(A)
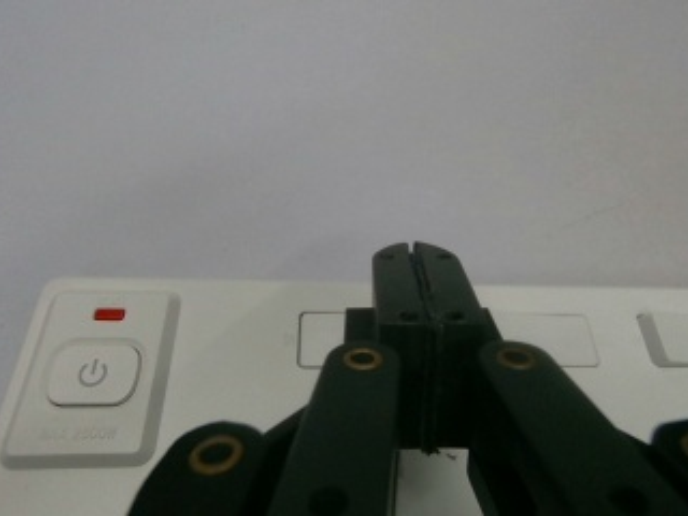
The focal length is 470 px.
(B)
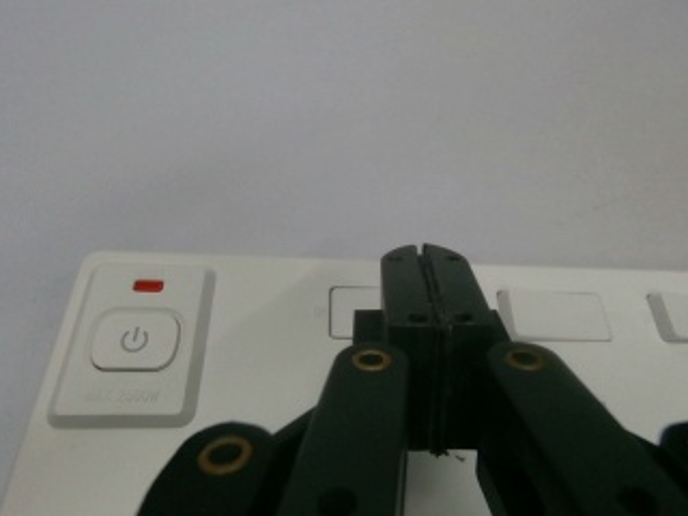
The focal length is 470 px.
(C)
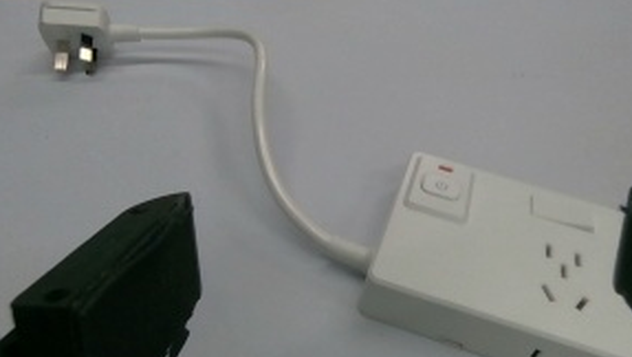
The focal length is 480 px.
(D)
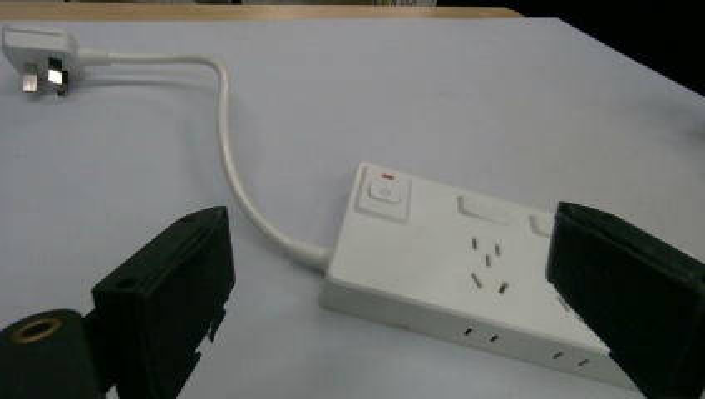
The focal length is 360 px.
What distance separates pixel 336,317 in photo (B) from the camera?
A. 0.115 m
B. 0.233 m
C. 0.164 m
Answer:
A
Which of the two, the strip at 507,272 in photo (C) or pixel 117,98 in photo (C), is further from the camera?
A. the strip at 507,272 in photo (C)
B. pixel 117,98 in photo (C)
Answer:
B
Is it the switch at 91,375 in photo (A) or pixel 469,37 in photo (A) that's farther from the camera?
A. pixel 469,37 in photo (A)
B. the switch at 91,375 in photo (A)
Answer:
A
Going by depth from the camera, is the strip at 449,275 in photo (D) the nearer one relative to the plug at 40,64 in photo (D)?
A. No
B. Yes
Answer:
B
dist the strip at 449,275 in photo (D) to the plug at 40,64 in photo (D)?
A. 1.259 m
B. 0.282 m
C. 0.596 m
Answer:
B
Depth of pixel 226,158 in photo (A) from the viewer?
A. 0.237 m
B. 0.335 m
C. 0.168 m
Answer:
C
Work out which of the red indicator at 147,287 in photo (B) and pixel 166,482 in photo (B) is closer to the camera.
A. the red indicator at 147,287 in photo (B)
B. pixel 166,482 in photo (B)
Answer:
B
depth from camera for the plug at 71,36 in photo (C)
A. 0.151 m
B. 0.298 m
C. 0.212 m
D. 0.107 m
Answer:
B
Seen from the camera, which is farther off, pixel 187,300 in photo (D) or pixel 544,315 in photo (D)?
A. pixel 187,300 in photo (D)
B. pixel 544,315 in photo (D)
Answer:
B
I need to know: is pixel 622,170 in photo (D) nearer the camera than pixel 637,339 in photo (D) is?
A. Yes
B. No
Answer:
B
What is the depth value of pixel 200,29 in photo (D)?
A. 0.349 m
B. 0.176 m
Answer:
A
